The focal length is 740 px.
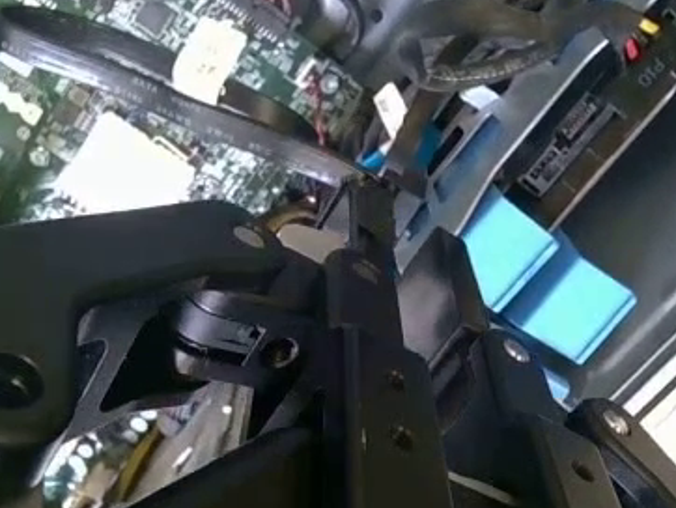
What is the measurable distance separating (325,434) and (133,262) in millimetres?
32

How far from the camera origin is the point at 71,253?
8.8 cm

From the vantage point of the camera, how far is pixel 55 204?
32.8cm

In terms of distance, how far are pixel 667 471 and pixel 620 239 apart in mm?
160

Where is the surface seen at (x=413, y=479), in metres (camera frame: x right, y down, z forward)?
(0.008, 0.024, 0.077)

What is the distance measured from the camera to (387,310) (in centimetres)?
10.8

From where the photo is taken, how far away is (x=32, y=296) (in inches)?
3.11

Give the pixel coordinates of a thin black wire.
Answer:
(402, 148)

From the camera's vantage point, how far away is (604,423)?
0.361 feet

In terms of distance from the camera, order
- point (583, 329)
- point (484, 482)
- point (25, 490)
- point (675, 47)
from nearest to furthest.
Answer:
1. point (25, 490)
2. point (484, 482)
3. point (675, 47)
4. point (583, 329)

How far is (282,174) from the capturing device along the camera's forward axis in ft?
1.074

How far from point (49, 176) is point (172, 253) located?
0.250 meters

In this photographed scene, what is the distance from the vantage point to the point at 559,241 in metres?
0.211

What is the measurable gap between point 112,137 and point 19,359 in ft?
0.843

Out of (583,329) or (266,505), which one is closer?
(266,505)

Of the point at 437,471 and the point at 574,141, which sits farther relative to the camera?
the point at 574,141

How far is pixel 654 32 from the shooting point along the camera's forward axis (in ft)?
0.564

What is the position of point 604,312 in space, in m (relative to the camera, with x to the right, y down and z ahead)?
(0.075, 0.017, 0.203)
